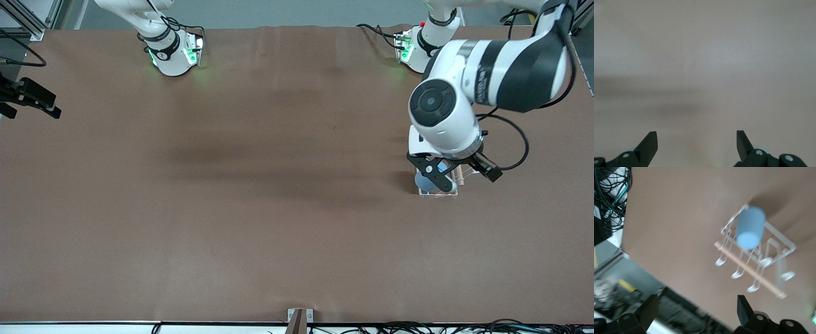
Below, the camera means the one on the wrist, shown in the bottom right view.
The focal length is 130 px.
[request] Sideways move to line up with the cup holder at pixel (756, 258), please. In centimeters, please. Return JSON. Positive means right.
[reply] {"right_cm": 21.2}
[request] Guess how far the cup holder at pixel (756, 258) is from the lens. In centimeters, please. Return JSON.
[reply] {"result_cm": 53.9}
